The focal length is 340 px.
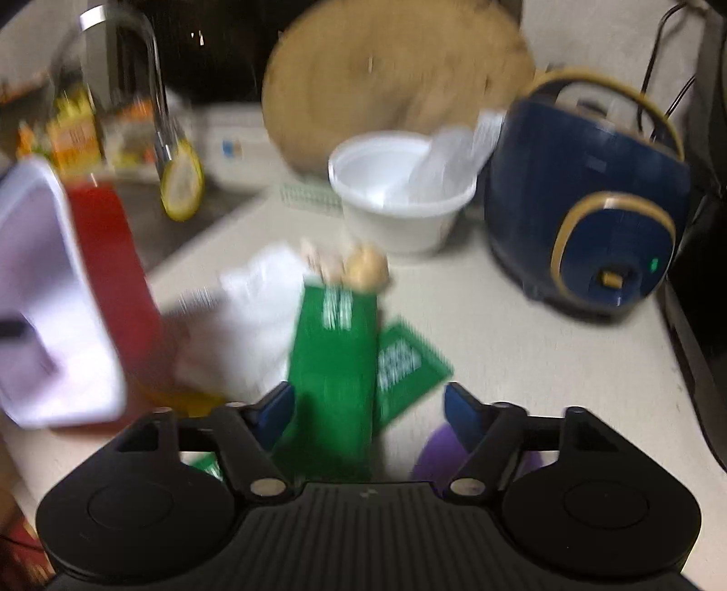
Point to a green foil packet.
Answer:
(334, 359)

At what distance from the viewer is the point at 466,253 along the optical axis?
36.7 centimetres

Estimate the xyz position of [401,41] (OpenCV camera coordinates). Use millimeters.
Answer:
(42, -347, 342)

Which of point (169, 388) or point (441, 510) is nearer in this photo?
point (441, 510)

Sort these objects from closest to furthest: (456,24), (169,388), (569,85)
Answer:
(169,388) < (569,85) < (456,24)

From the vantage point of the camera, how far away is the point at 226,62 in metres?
0.45

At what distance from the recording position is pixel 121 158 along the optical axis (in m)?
0.63

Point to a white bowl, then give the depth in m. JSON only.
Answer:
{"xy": [399, 200], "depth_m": 0.314}

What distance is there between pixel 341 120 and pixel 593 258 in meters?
0.36

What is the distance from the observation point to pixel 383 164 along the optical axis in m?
0.37

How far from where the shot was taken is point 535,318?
0.29 metres

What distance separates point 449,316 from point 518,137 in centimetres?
17.8

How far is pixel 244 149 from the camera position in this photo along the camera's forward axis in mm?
560

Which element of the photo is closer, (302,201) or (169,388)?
(169,388)

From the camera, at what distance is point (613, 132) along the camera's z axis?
0.18 meters

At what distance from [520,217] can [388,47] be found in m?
0.29

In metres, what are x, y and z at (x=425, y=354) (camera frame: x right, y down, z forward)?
(0.040, 0.034, 0.240)

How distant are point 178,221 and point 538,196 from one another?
1.844ft

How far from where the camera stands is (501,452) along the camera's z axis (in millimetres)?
68
